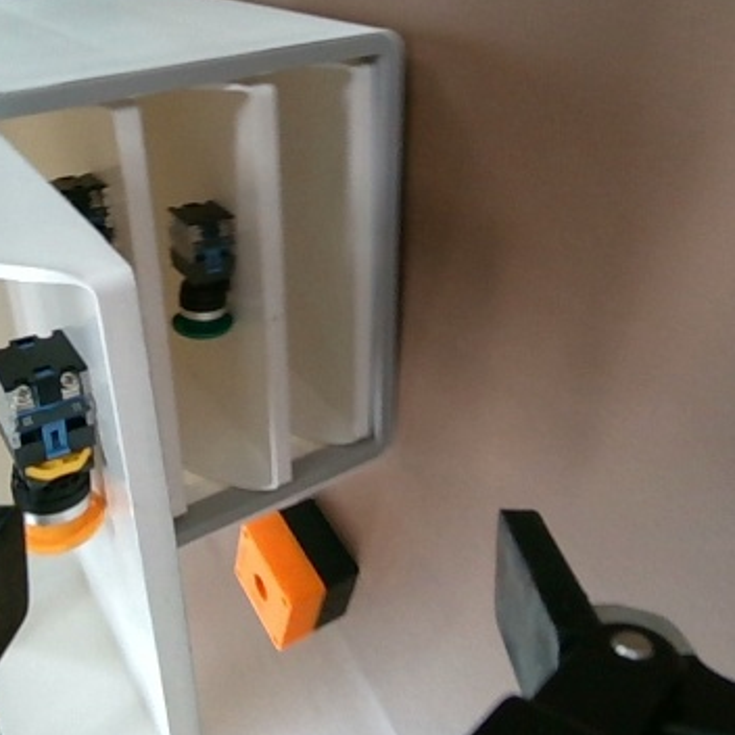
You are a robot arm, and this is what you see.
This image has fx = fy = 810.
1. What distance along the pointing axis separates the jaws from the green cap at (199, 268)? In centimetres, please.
31 centimetres
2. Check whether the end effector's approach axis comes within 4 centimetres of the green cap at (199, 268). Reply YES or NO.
NO
